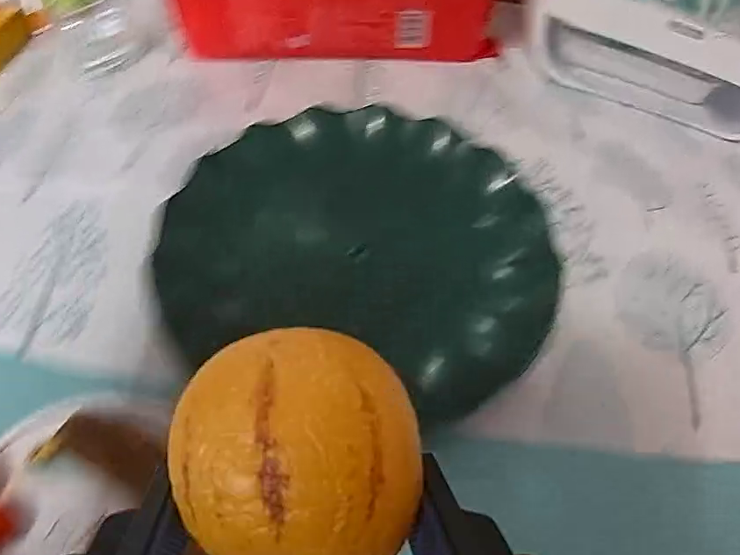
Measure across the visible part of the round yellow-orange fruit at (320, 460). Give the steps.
Physical span ~ 4.5 cm
Endpoints: (168, 460), (420, 460)
Span in pixels = 420 - 168 = 252 px
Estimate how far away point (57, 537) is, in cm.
25.0
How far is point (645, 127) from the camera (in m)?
0.376
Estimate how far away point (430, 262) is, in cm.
30.9
